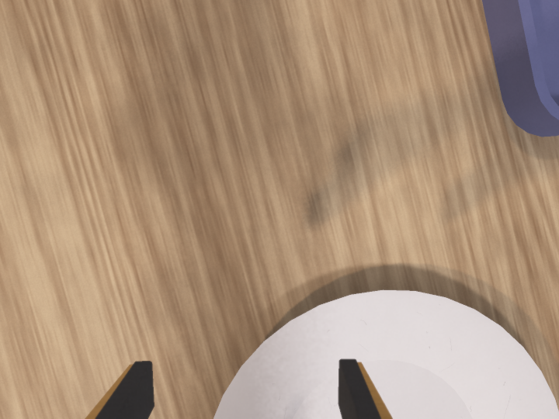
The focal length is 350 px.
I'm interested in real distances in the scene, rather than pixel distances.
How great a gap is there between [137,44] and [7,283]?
6.13 inches

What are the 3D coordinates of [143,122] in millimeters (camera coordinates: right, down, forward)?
(-79, -50, 203)

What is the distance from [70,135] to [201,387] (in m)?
0.165

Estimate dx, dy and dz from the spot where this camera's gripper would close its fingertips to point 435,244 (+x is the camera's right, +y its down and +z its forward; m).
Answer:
(0.107, -0.042, 0.086)

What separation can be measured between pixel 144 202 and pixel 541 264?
0.245m

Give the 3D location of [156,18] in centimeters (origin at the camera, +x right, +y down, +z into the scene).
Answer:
(-7.1, -11.0, 20.2)

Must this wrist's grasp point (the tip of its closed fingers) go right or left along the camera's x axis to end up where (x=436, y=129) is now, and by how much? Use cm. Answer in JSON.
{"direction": "right", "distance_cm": 10.7}

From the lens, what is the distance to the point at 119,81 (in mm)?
201

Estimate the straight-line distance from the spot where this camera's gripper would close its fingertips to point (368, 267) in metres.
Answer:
0.110

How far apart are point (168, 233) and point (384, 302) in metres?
0.129

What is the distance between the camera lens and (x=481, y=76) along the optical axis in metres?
0.213

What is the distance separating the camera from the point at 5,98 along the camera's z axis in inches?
7.80

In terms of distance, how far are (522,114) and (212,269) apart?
203mm

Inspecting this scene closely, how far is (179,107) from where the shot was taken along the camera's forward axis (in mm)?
204

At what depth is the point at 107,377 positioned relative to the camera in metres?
0.204

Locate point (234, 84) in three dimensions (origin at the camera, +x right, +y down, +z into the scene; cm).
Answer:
(-2.7, -7.3, 20.5)

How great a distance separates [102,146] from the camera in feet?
0.661

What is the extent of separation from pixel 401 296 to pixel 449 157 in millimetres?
89

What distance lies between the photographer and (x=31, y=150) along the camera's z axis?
0.199 metres

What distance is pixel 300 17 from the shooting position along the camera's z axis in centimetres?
20.6

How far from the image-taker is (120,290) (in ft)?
0.668
